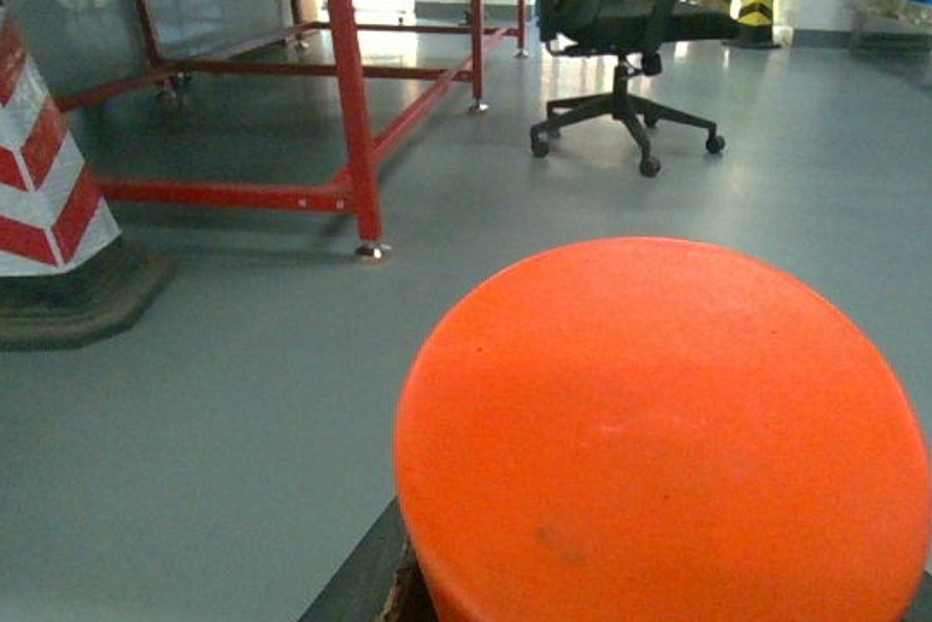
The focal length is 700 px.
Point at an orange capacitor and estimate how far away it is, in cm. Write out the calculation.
Pixel: (665, 472)
Opposite edges: (397, 485), (931, 485)
Size in the image = 931 − 397 = 534 px
True size ≈ 4.7 cm
Depth = focal length × true size / size in the image = 700 × 4.7 / 534 = 6.2 cm
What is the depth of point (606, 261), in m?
0.07
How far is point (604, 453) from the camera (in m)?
0.06
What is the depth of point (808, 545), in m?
0.06
